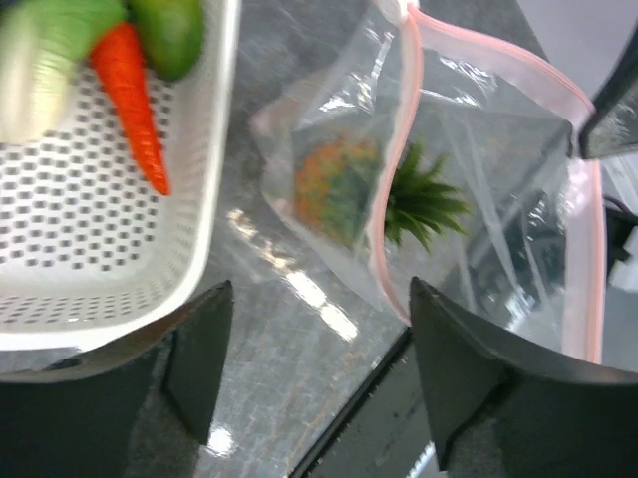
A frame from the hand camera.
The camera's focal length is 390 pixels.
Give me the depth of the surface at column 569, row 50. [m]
0.597 m

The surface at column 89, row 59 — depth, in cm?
32.5 cm

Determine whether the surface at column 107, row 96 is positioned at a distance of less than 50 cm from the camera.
Yes

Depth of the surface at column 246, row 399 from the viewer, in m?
0.395 m

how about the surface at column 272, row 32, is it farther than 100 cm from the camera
No

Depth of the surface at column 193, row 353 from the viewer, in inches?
4.1 in

